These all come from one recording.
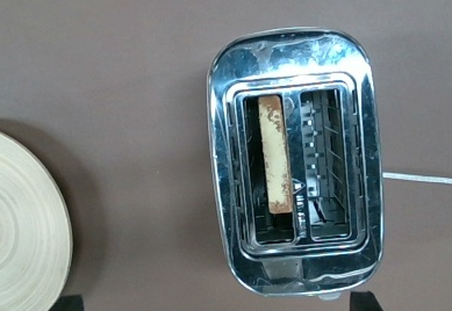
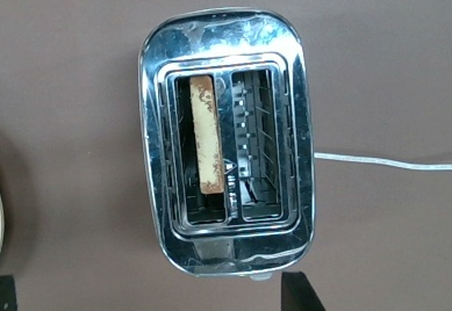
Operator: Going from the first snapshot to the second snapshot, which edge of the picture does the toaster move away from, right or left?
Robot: right
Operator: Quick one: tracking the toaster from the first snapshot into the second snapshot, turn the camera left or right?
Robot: left
